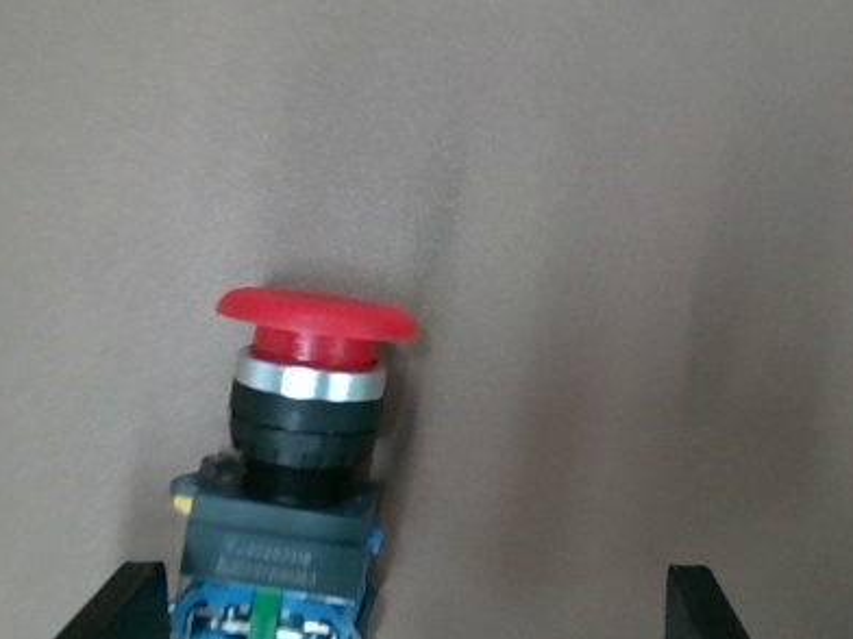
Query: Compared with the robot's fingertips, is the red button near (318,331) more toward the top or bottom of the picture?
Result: Top
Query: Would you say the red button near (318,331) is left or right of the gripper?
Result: Left
